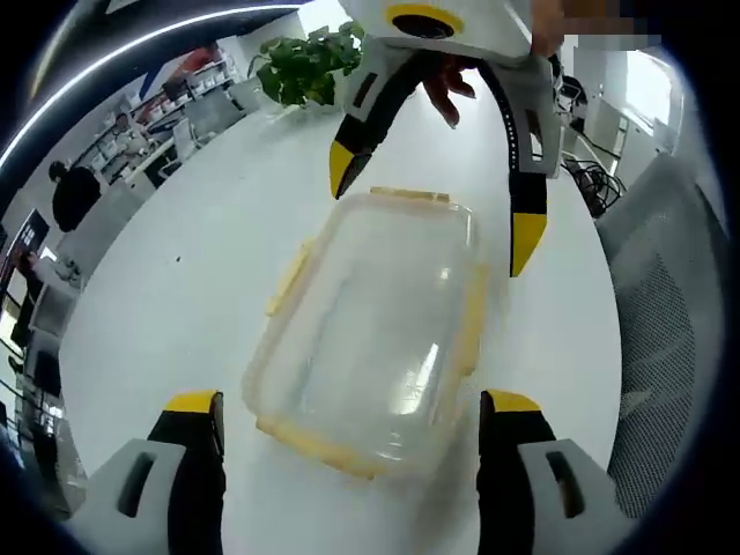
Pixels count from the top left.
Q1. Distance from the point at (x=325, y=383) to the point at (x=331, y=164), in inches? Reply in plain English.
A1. Taking depth into account, the point at (x=331, y=164) and the point at (x=325, y=383) are 7 inches apart.

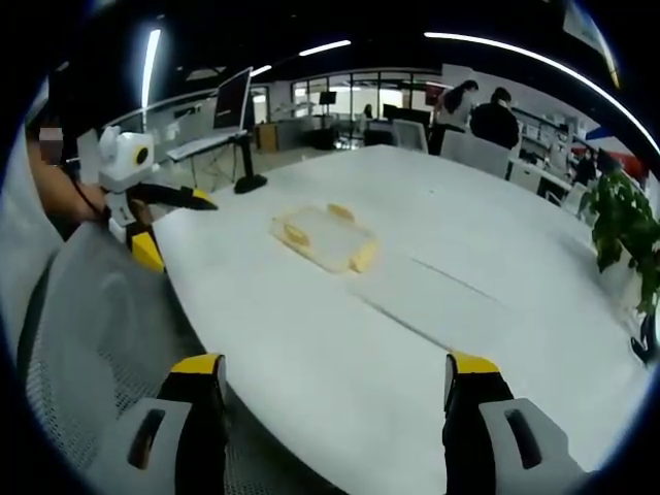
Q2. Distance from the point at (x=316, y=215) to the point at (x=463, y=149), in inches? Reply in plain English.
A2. Taking depth into account, the point at (x=463, y=149) and the point at (x=316, y=215) are 52 inches apart.

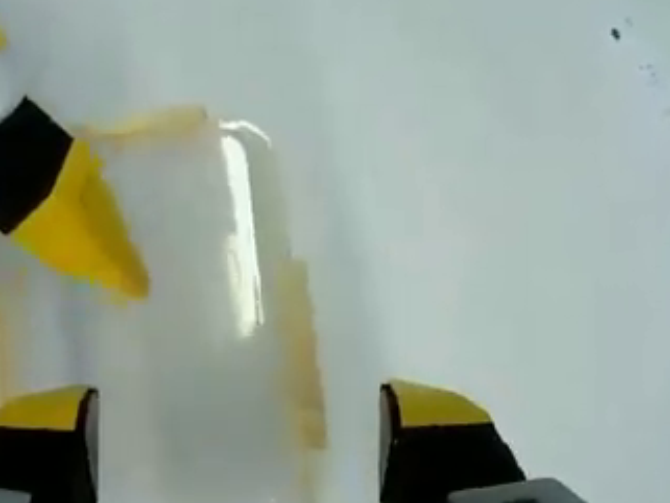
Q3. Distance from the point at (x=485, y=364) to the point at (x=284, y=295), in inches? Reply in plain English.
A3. Taking depth into account, the point at (x=284, y=295) and the point at (x=485, y=364) are 4 inches apart.

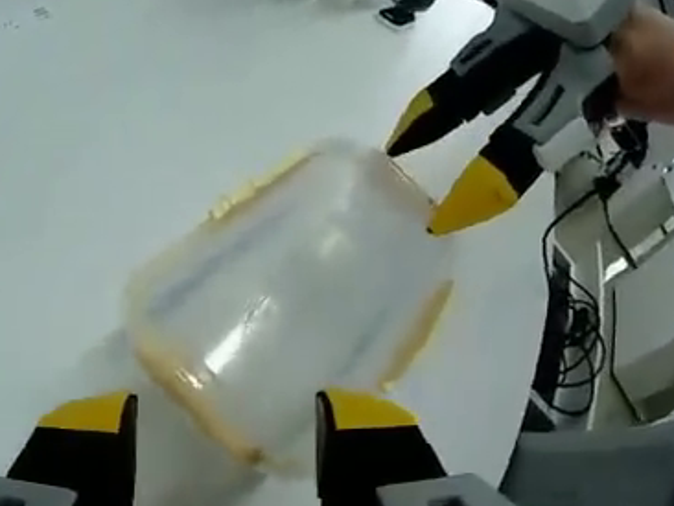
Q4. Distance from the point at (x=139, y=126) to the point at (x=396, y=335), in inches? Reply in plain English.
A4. Taking depth into account, the point at (x=396, y=335) and the point at (x=139, y=126) are 10 inches apart.

